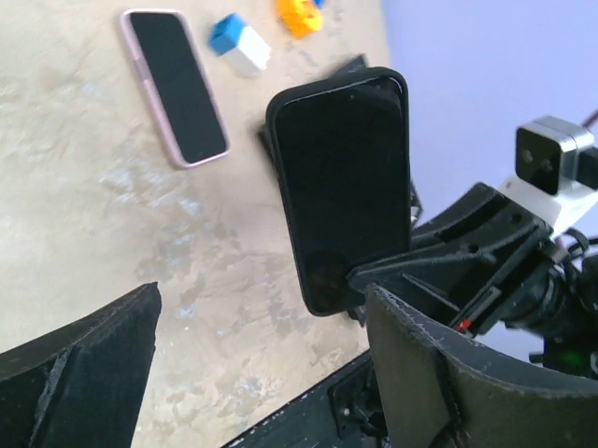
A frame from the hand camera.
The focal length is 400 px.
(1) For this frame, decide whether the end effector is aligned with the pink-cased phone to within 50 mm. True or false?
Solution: false
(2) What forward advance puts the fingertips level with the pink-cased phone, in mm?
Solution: 279 mm
